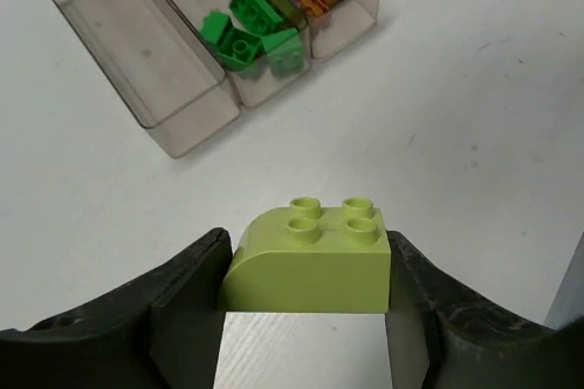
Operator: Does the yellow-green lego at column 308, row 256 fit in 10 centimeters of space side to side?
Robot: Yes.
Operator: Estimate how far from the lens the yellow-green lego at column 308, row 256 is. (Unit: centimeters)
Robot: Approximately 11.9 centimeters.
